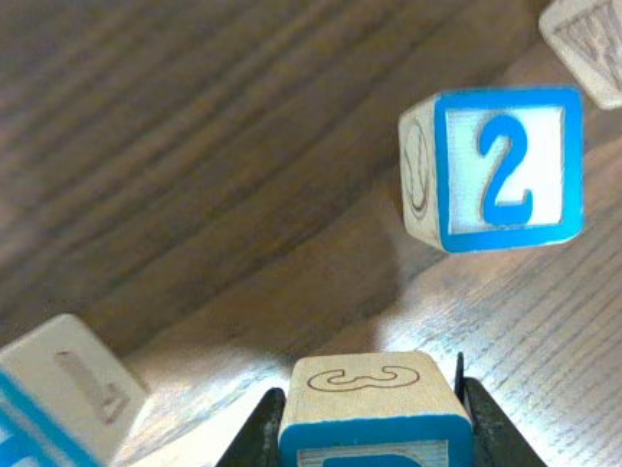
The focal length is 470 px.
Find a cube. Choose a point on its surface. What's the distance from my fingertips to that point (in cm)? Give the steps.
Where the fingertips would meet: at (360, 429), depth ≈ 9.5 cm
Cube: at (491, 141), depth ≈ 8.7 cm
Forward = object depth − fingertip depth = 8.7 − 9.5 = -0.8 cm
Right of the fingertips ≈ 2.4 cm
Down from the fingertips ≈ -5.6 cm
Total distance = √(forward² + right² + down²) = √((-0.8)² + 2.4² + (-5.6)²) = 6.1 cm
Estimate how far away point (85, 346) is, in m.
0.10
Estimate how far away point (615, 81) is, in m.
0.11
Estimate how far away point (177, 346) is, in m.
0.11
